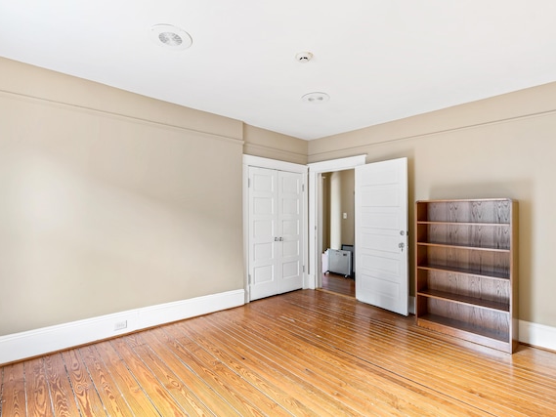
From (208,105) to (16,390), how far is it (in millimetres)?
3169

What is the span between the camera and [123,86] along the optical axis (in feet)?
9.99

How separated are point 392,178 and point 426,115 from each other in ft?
2.90

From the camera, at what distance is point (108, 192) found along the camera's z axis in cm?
302

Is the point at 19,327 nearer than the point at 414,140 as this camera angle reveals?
Yes

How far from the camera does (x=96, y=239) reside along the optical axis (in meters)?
2.93

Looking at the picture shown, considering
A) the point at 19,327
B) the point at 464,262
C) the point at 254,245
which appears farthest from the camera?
the point at 254,245

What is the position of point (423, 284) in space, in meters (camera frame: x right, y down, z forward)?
(1.82, 0.95, 3.63)

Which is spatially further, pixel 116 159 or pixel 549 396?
pixel 116 159

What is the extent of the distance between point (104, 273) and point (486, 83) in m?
4.31

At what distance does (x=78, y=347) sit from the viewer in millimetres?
2809

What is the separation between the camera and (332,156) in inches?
190

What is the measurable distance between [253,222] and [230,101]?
5.71 ft

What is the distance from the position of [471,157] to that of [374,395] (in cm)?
277

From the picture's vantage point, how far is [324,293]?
15.8 ft

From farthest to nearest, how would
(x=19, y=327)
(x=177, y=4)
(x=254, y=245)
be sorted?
(x=254, y=245) > (x=19, y=327) > (x=177, y=4)

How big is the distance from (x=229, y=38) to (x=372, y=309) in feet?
11.9

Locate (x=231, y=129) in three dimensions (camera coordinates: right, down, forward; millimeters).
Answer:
(-651, -1097, 4019)

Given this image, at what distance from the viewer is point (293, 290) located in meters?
4.90

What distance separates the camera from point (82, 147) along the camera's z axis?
2.87 m

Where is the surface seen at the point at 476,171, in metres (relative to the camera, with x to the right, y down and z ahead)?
(2.26, -0.42, 3.33)

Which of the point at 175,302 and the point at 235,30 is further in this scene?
the point at 175,302

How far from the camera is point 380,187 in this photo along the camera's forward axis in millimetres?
4010
